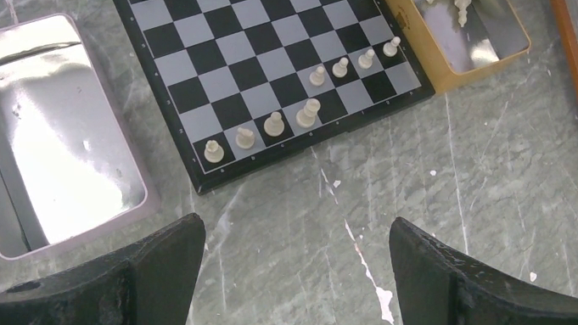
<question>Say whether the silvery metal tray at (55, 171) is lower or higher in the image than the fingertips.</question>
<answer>higher</answer>
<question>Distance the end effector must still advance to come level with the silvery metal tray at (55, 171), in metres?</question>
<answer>about 0.134 m</answer>
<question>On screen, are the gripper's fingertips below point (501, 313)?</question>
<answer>no</answer>
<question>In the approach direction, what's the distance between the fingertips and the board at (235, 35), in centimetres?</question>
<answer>about 27.7 cm</answer>
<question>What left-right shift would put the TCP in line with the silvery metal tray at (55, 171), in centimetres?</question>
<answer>23.1 cm left</answer>
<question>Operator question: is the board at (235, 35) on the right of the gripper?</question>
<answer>no</answer>
